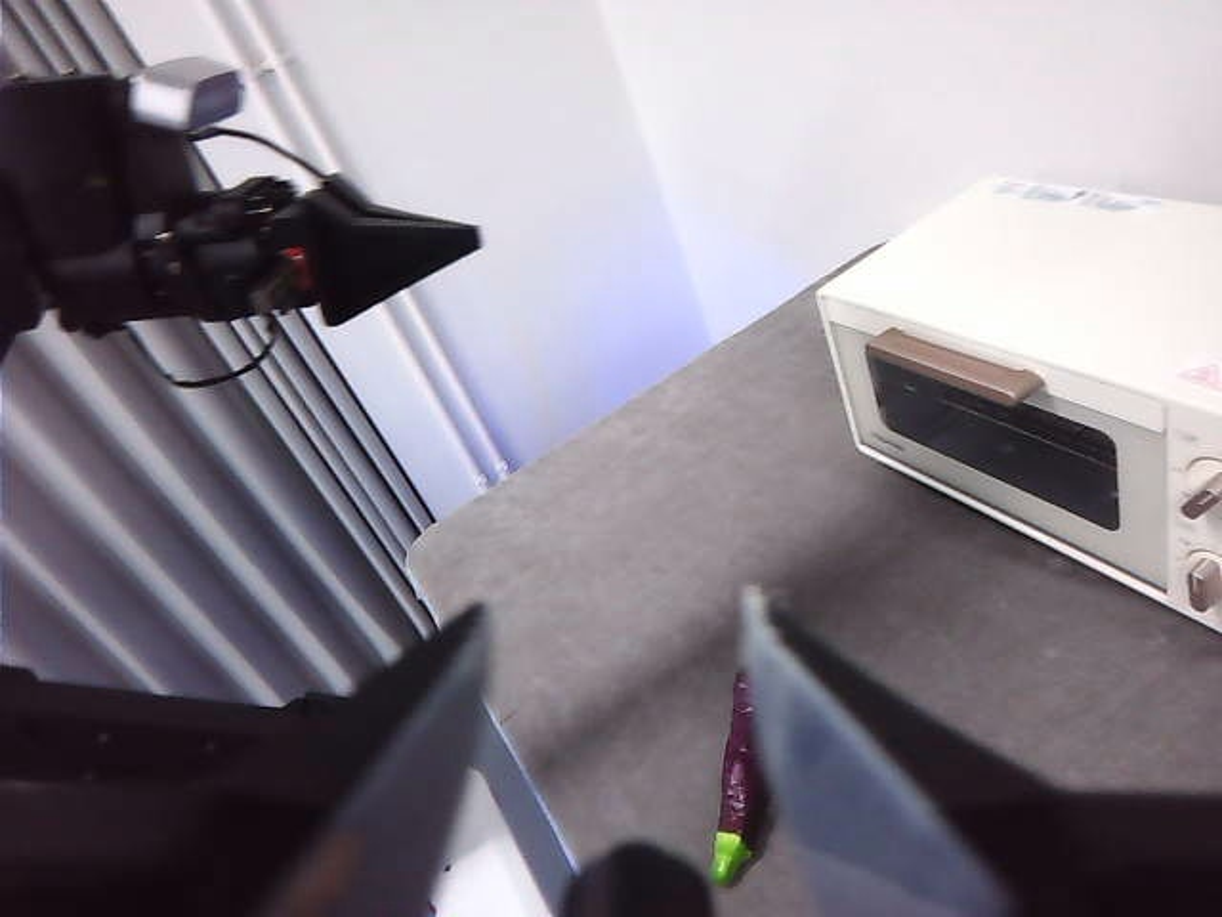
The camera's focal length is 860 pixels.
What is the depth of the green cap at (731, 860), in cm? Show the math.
Actual size ≈ 3.1 cm
Edge pixels: (728, 882), (735, 833)
Size in pixels = √((735 − 728)² + (882 − 833)²) = 49 px
Distance from the camera = focal length × actual size ÷ size in pixels = 860 × 3.1 ÷ 49 = 54.4 cm
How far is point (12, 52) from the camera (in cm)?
114.2
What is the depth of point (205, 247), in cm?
41.4
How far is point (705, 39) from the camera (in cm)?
125.4
